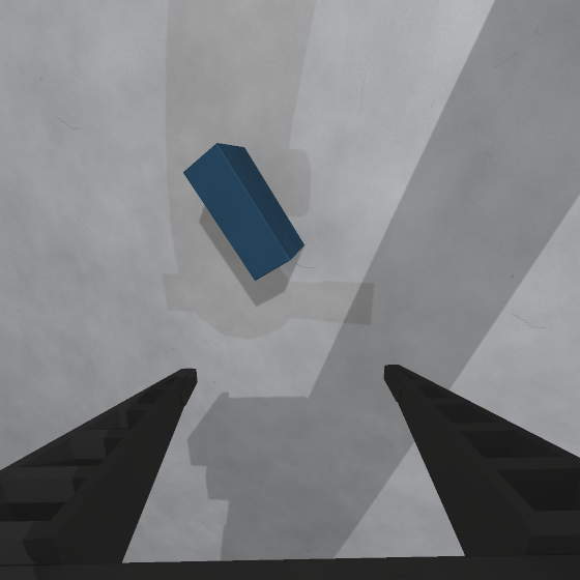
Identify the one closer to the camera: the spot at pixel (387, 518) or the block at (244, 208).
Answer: The closer one is the block at (244, 208).
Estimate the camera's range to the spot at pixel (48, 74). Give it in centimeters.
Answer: 20.7 cm or so.
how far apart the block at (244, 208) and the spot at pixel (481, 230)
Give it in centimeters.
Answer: Estimated: 13.2 cm.
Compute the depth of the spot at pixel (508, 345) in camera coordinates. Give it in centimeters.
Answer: Depth: 19.4 cm.
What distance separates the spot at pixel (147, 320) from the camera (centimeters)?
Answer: It's about 26.2 cm away.
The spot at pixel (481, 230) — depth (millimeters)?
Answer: Depth: 175 mm.
